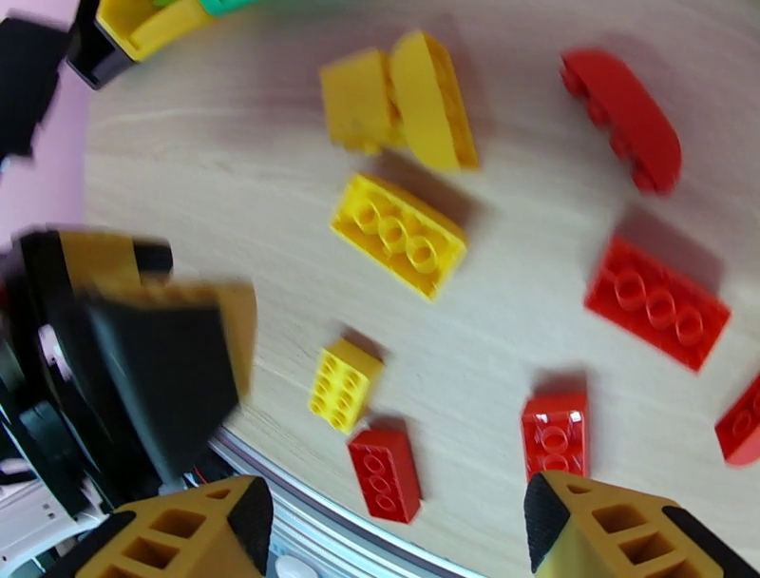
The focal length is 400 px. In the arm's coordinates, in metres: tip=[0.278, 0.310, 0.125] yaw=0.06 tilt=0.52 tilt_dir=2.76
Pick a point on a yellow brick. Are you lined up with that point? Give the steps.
Yellow brick: at (428, 97)
Spot straight below the gripper: (509, 344)
Offset right in the picture ≈ -0.028 m
Offset up in the picture ≈ 0.111 m
Picture right, in the arm's axes = (cos(yaw), sin(yaw)) = (cos(0.06), sin(0.06)) = (0.998, 0.060)
Picture up, in the arm's axes = (-sin(yaw), cos(yaw)) = (-0.060, 0.998)
Move = offset right × picture right + offset up × picture up = -0.028 × (0.998, 0.060) + 0.111 × (-0.060, 0.998) = (-0.035, 0.109) m
Goal = tip + move = (0.278, 0.310) + (-0.035, 0.109) = (0.243, 0.419) m
Length of the move = √((-0.035)² + 0.109²) = 0.114 m
Lined up (within 0.02 m)? 0.114 ≥ 0.02, so no
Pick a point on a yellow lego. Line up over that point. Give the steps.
Yellow lego: at (418, 243)
Spot straight below the gripper: (509, 344)
Offset right in the picture ≈ -0.040 m
Offset up in the picture ≈ 0.048 m
Picture right, in the arm's axes = (cos(yaw), sin(yaw)) = (cos(0.06), sin(0.06)) = (0.998, 0.060)
Picture up, in the arm's axes = (-sin(yaw), cos(yaw)) = (-0.060, 0.998)
Move = offset right × picture right + offset up × picture up = -0.040 × (0.998, 0.060) + 0.048 × (-0.060, 0.998) = (-0.043, 0.046) m
Goal = tip + move = (0.278, 0.310) + (-0.043, 0.046) = (0.235, 0.356) m
Length of the move = √((-0.043)² + 0.046²) = 0.063 m
Already lined up (within 0.02 m)? 0.063 ≥ 0.02, so no
